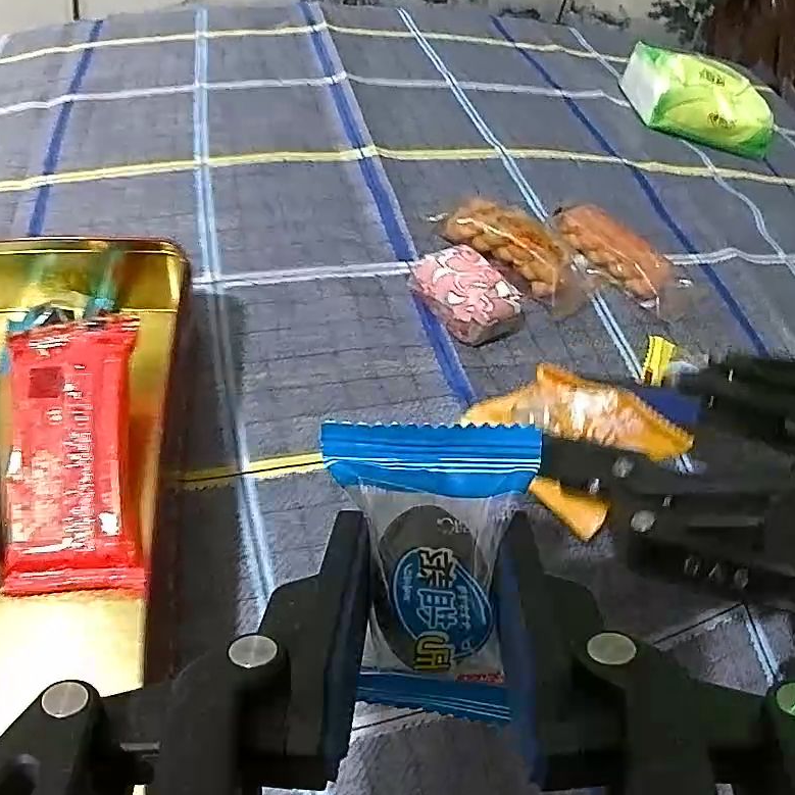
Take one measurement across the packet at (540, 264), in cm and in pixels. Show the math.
Actual span ≈ 9.2 cm
Edge pixels: (459, 206), (588, 298)
Apparent span = √((588 − 459)² + (298 − 206)²) = 158 px
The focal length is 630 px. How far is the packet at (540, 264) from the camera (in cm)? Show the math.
Depth = focal length × actual span ÷ apparent span = 630 × 9.2 ÷ 158 = 36.7 cm
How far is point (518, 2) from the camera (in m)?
1.146
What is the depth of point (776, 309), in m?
0.396
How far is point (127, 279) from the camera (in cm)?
26.2
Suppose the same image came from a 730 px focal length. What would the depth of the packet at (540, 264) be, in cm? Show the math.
Depth = focal length × actual span ÷ apparent span = 730 × 9.2 ÷ 158 = 42.5 cm
